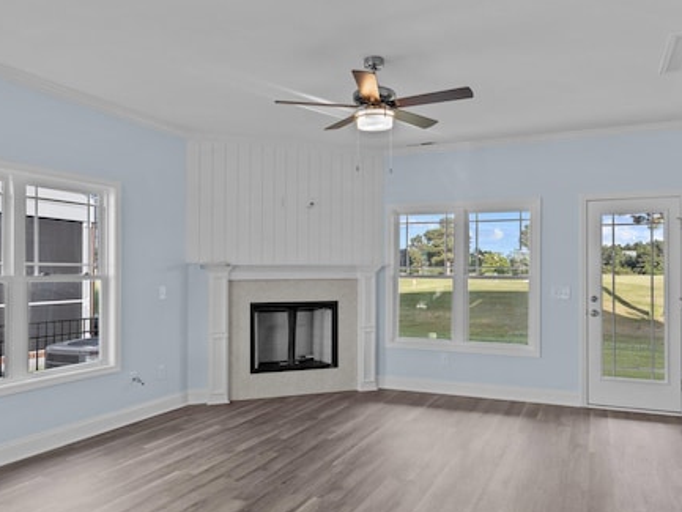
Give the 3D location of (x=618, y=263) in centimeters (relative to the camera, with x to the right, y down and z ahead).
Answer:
(278, 8, 527)

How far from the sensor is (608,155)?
5.32 metres

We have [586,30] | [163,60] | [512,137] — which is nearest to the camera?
[586,30]

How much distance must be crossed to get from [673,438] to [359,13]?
4130mm

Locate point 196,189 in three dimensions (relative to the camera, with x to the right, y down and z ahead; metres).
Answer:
(-1.51, -0.69, 5.65)

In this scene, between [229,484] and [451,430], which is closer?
[229,484]

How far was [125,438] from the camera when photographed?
4.46 m

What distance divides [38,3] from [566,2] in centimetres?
286

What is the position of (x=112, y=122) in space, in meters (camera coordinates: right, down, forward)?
(-2.02, -1.19, 4.83)

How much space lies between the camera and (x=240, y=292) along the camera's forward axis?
19.1 ft

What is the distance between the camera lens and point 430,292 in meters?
6.23

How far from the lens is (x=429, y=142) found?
5.95m

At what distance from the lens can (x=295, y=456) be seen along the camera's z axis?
13.1ft

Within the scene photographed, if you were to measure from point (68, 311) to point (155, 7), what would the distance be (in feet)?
9.02

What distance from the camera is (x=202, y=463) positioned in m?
3.83

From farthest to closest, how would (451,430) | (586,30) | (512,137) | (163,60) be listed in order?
(512,137), (451,430), (163,60), (586,30)

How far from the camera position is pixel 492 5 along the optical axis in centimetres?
291

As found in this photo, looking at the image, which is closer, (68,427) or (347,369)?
(68,427)

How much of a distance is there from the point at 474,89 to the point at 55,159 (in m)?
3.37

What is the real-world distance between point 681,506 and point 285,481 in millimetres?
2415

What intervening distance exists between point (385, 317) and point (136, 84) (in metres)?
3.63

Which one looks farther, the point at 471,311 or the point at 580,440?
the point at 471,311

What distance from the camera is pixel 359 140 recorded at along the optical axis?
5915 millimetres
